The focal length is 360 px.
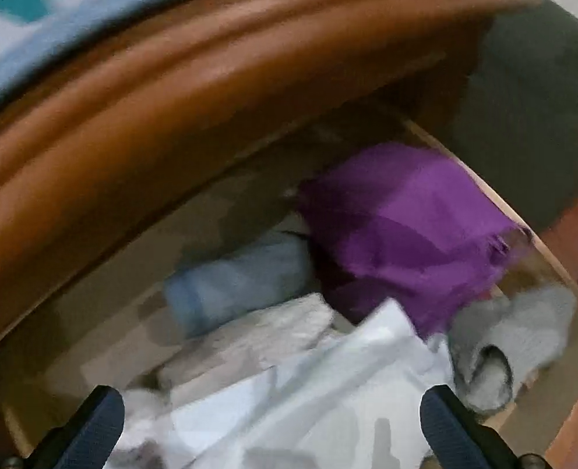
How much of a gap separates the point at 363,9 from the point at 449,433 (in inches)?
5.37

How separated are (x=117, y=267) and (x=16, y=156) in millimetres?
256

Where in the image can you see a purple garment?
(404,234)

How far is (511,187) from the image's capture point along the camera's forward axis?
1.138 ft

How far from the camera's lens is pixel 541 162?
296mm

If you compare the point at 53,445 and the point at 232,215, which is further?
the point at 232,215

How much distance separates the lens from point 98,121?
0.077 m

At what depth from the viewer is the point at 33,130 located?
0.229 ft

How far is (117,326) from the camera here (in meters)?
0.272

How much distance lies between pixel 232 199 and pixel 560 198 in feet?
1.100

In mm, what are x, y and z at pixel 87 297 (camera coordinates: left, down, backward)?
(184, 52, -287)

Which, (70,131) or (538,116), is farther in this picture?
(538,116)

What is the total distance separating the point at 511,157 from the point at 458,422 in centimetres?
34.3

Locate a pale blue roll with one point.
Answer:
[235, 281]

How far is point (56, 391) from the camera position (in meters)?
0.237

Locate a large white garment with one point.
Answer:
(287, 461)

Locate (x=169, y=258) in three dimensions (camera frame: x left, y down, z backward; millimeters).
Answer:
(105, 19, -305)

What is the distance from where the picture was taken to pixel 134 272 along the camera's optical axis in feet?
0.983

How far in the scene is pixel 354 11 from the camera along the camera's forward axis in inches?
4.03

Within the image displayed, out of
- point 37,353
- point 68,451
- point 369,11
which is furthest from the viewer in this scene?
point 37,353
